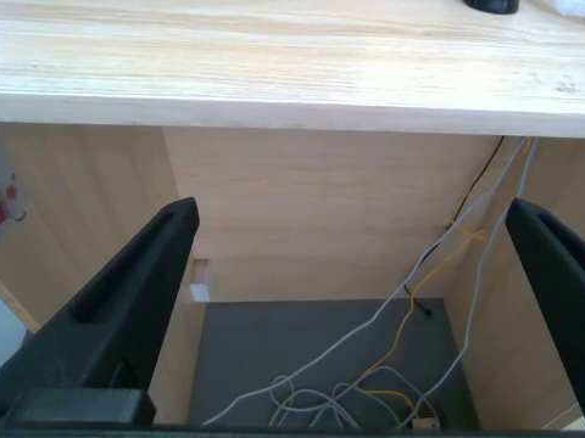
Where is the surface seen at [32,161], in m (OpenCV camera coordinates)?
(-0.252, -0.056, 0.414)

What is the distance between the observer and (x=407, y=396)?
103.6 cm

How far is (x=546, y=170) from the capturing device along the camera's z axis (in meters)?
0.745

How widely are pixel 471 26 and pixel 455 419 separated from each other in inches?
40.36

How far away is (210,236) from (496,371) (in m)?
0.767

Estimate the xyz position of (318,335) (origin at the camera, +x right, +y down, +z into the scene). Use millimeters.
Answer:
(75, 329, 1132)

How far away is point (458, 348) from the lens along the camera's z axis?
1.111m

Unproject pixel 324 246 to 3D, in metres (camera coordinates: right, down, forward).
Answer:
(0.085, 0.072, 1.038)

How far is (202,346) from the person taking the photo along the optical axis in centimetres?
111.9

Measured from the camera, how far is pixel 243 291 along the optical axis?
3.834 feet

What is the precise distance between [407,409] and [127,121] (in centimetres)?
102.9

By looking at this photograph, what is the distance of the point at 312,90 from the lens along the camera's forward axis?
23.8 centimetres

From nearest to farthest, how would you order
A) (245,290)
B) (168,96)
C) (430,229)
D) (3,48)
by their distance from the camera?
(168,96)
(3,48)
(430,229)
(245,290)

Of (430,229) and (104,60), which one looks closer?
(104,60)

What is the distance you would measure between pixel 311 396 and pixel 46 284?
2.547 feet

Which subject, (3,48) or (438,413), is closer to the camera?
(3,48)

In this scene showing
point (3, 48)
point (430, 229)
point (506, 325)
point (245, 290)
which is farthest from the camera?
point (245, 290)

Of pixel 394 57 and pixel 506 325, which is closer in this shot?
pixel 394 57

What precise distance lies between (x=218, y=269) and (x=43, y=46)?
86.1 cm

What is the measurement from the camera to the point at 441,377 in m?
1.064

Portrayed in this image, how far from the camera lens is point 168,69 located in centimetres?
25.1

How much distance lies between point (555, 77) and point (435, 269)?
91.4 centimetres

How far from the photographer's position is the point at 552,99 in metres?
0.238
